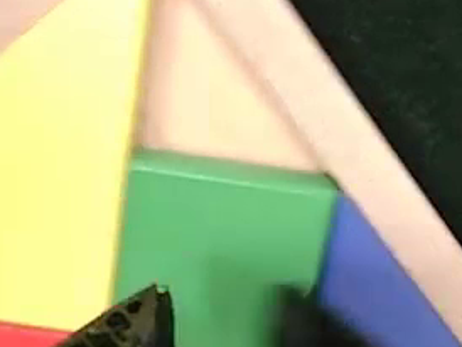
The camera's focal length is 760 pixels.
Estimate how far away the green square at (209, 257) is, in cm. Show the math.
Physical span ≈ 3.4 cm
Edge pixels: (120, 244), (317, 274)
Span in pixels = √((317 − 120)² + (274 − 244)²) = 199 px
Depth = focal length × physical span ÷ span in pixels = 760 × 3.4 ÷ 199 = 13.0 cm
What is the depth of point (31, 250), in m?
0.130
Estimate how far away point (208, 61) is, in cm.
12.2
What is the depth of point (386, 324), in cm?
13.6
